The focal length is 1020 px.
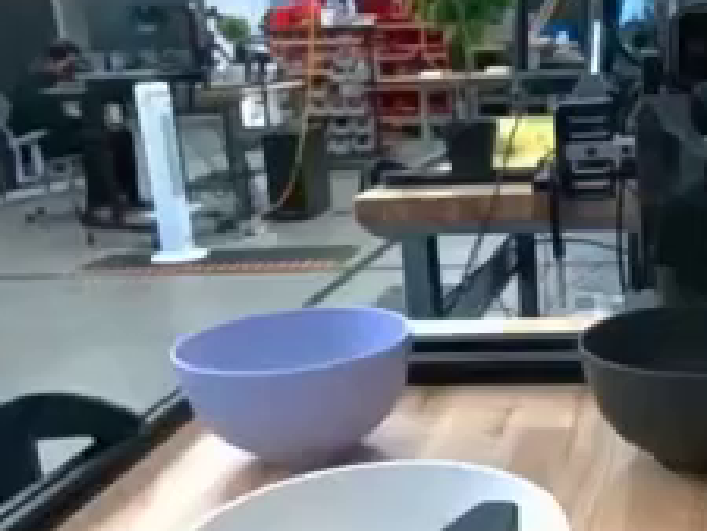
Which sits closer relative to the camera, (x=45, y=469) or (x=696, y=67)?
(x=696, y=67)

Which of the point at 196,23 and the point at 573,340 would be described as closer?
the point at 573,340

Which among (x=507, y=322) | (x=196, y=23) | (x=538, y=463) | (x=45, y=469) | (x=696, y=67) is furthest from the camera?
(x=196, y=23)

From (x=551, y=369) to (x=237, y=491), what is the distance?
0.258 m

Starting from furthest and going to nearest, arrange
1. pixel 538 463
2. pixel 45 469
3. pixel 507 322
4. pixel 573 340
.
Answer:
pixel 507 322 → pixel 573 340 → pixel 45 469 → pixel 538 463

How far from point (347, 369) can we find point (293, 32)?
4824 mm

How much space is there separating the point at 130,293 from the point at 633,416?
4.646 meters

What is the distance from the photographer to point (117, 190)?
583.3cm

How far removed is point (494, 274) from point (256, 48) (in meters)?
3.388

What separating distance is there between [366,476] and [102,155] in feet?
17.899

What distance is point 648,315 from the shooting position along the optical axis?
64.1cm

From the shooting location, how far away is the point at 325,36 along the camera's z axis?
5091 millimetres

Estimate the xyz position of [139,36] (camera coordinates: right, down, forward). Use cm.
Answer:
(-98.7, -110.4, 554.7)

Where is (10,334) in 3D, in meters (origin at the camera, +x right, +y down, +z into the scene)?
(-1.335, 0.300, 4.561)

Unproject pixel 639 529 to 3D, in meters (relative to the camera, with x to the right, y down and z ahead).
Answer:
(0.150, 0.140, 0.515)

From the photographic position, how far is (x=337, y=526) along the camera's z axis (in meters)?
0.458

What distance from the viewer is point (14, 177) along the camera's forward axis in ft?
19.001

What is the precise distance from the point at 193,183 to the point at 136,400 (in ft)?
7.369

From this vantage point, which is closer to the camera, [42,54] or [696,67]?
[696,67]

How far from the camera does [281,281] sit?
4.926 meters

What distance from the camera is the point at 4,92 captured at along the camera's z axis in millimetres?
5759

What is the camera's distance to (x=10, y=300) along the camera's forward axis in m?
5.162

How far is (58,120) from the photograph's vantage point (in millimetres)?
5705
